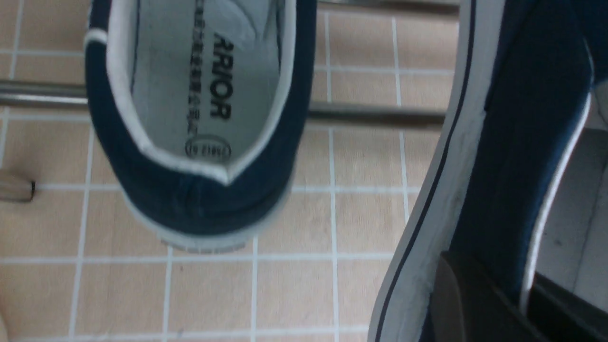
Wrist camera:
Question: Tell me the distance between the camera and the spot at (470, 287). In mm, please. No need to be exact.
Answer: 95 millimeters.

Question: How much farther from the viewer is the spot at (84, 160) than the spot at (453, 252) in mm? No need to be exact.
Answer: 143 millimeters.

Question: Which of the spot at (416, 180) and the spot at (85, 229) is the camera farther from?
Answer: The spot at (416, 180).

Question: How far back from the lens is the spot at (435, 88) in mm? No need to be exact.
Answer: 303 millimeters.

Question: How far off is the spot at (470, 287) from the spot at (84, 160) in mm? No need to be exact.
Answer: 233 millimeters.

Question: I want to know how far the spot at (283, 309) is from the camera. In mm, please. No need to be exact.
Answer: 252 millimeters.

